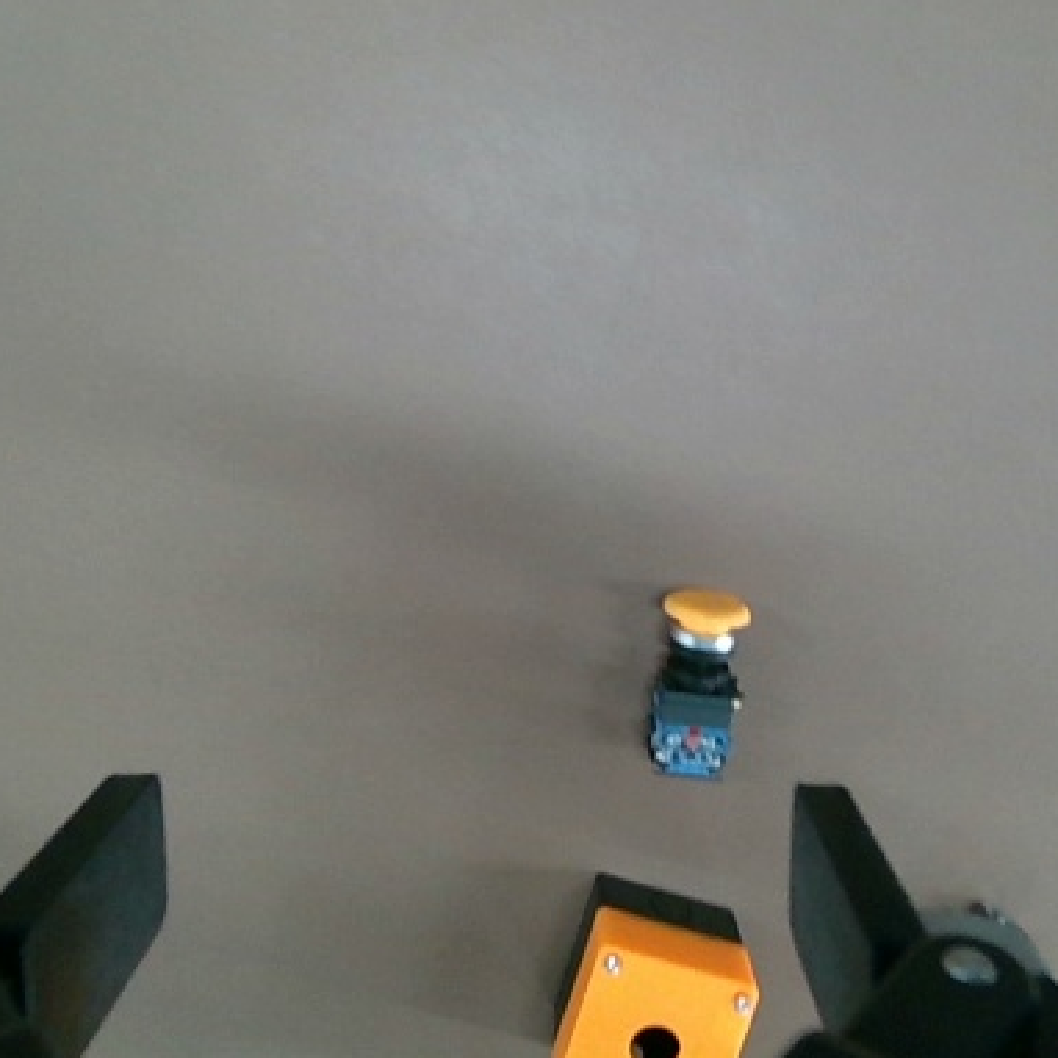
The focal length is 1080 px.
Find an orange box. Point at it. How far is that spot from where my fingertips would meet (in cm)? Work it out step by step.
Where the fingertips would meet: pixel (487, 810), depth ≈ 16.4 cm
Orange box: pixel (657, 998), depth ≈ 45.7 cm
Forward = object depth - fingertip depth = 45.7 - 16.4 = 29.3 cm
Right of the fingertips ≈ 5.4 cm
Down from the fingertips ≈ 18.9 cm
Distance = √(forward² + right² + down²) = √(29.3² + 5.4² + 18.9²) = 35.3 cm
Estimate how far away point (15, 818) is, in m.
0.513
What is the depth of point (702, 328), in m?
0.488
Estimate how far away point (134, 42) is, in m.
0.476
